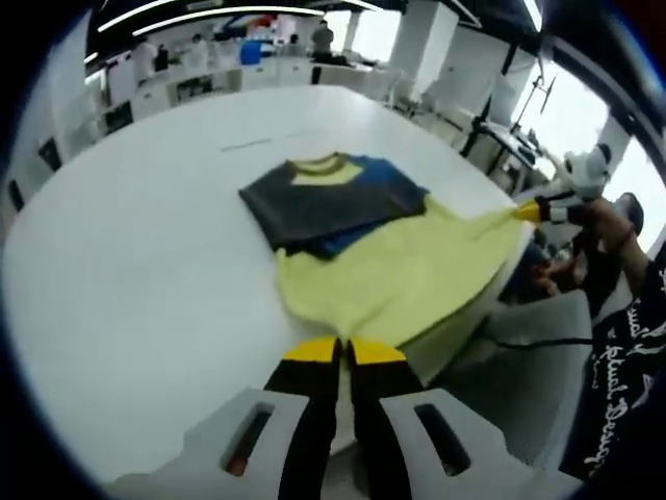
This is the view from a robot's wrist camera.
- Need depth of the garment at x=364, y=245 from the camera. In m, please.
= 0.32
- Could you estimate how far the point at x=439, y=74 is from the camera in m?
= 3.09
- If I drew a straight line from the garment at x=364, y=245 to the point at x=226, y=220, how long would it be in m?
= 0.22
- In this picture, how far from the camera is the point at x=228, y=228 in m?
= 0.30
